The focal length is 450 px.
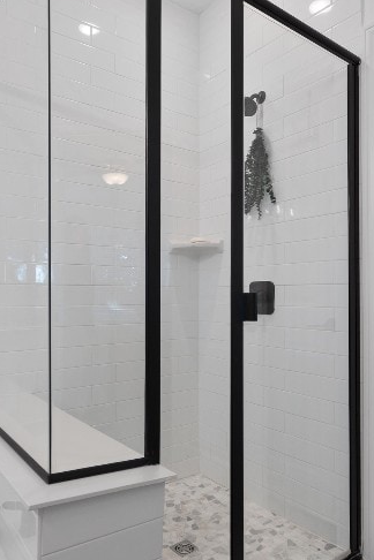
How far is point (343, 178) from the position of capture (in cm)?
192

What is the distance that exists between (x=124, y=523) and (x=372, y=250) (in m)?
1.41

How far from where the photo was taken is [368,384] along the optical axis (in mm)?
1885

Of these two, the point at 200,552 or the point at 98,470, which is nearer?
the point at 98,470

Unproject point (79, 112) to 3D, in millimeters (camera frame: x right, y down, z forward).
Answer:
(-304, -472, 1277)

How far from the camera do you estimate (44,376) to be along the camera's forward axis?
1.14 m

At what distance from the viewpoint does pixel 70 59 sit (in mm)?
1203

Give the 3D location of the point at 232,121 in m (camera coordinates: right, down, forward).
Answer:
(0.15, -0.52, 1.50)

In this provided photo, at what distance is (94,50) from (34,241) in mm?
561

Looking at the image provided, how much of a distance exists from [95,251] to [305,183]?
38.8 inches

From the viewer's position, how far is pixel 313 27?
212cm

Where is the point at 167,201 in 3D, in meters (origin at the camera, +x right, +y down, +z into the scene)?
(-0.06, -0.23, 1.30)

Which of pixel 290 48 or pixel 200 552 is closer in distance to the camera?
pixel 200 552

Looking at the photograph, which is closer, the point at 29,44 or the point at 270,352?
the point at 29,44

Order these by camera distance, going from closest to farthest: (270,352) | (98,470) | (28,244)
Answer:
1. (98,470)
2. (28,244)
3. (270,352)

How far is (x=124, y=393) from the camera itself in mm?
1250

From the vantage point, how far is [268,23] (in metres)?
1.65

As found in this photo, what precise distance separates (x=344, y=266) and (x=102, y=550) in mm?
1405

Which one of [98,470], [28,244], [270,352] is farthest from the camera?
[270,352]

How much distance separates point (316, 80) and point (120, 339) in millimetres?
1353

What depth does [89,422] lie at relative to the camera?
1.20 metres

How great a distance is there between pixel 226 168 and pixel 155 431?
2.78 ft

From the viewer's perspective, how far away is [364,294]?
6.29 feet
